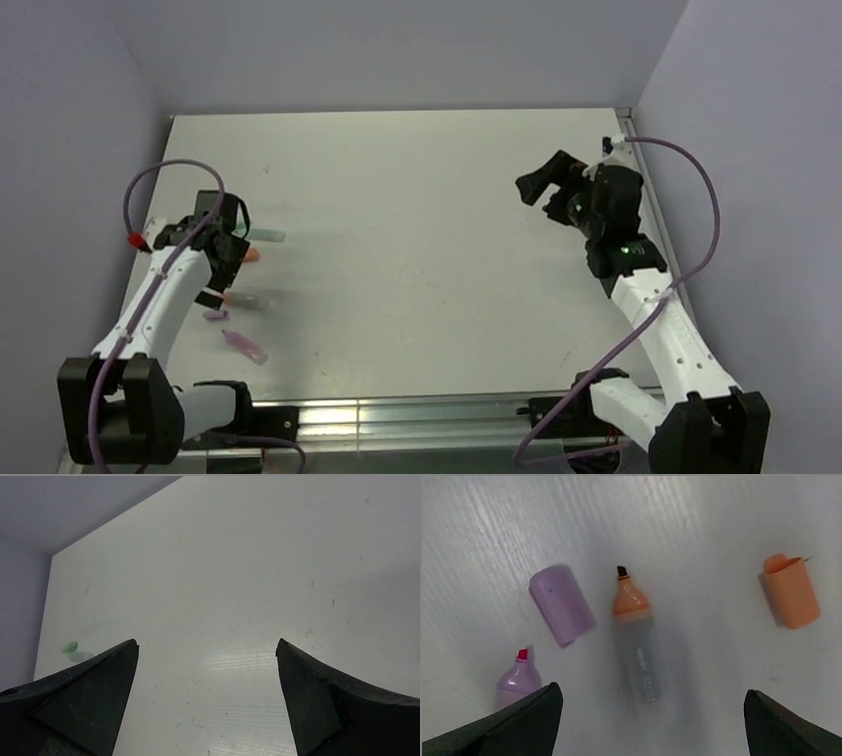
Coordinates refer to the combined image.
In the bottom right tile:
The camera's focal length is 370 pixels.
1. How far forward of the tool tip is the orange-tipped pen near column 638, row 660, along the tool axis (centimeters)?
Around 5.7 centimeters.
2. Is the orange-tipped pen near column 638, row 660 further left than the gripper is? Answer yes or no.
Yes.
